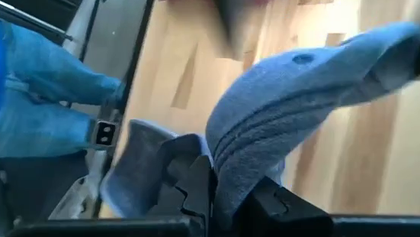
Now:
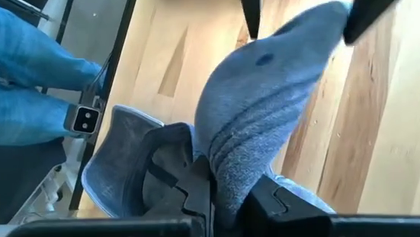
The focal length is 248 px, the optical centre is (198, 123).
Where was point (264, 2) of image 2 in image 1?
[271, 13]
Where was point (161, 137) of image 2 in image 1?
[175, 148]
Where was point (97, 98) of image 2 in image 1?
[116, 111]
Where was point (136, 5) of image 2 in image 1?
[149, 24]
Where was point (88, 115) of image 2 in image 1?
[106, 129]
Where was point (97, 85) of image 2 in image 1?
[116, 99]
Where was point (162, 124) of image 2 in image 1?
[176, 136]
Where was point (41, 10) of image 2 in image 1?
[65, 32]
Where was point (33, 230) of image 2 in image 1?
on the gripper
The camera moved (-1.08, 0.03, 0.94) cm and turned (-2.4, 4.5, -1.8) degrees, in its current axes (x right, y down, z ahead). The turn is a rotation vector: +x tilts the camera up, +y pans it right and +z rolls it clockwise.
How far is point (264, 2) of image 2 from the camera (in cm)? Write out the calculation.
Same point in image 1: (271, 13)
Lens distortion: small
Without the rotation = (271, 13) rotated by (2.4, -4.5, 1.8) degrees = (255, 5)
Parallax in x = 255 - 264 = -9 px, too small to triangulate
Estimated depth ≈ 34.9 cm
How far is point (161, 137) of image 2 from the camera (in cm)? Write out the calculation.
Same point in image 1: (175, 148)
Lens distortion: small
Without the rotation = (175, 148) rotated by (2.4, -4.5, 1.8) degrees = (155, 137)
Parallax in x = 155 - 161 = -6 px, too small to triangulate
Estimated depth ≈ 35.0 cm
